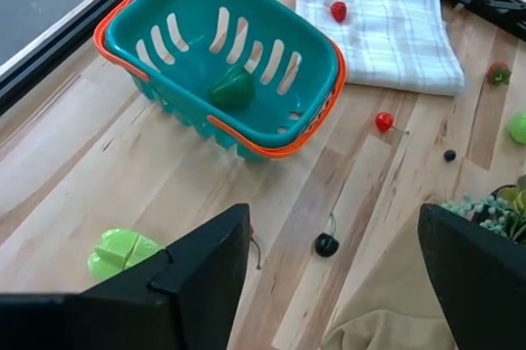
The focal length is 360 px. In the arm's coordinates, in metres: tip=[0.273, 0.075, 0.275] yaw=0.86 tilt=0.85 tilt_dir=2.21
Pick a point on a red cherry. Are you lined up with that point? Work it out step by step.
Red cherry: pixel (385, 117)
Where the gripper would land if lowered vertically: (253, 307)
Gap right in the picture ≈ 0.160 m
Gap up in the picture ≈ 0.238 m
Picture right, in the arm's axes = (cos(yaw), sin(yaw)) = (cos(0.86), sin(0.86)) = (0.652, 0.758)
Picture up, in the arm's axes = (-sin(yaw), cos(yaw)) = (-0.758, 0.652)
Move = gap right × picture right + gap up × picture up = 0.160 × (0.652, 0.758) + 0.238 × (-0.758, 0.652) = (-0.076, 0.276) m
Goal = tip + move = (0.273, 0.075) + (-0.076, 0.276) = (0.197, 0.351) m
Length of the move = √((-0.076)² + 0.276²) = 0.286 m
Lined up (within 0.02 m)? 0.286 ≥ 0.02, so no
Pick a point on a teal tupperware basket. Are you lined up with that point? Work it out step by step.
Teal tupperware basket: pixel (198, 24)
Where the gripper would land if lowered vertically: (253, 307)
Gap right in the picture ≈ -0.093 m
Gap up in the picture ≈ 0.317 m
Picture right, in the arm's axes = (cos(yaw), sin(yaw)) = (cos(0.86), sin(0.86)) = (0.652, 0.758)
Picture up, in the arm's axes = (-sin(yaw), cos(yaw)) = (-0.758, 0.652)
Move = gap right × picture right + gap up × picture up = -0.093 × (0.652, 0.758) + 0.317 × (-0.758, 0.652) = (-0.301, 0.136) m
Goal = tip + move = (0.273, 0.075) + (-0.301, 0.136) = (-0.028, 0.211) m
Length of the move = √((-0.301)² + 0.136²) = 0.330 m
Lined up (within 0.02 m)? 0.330 ≥ 0.02, so no
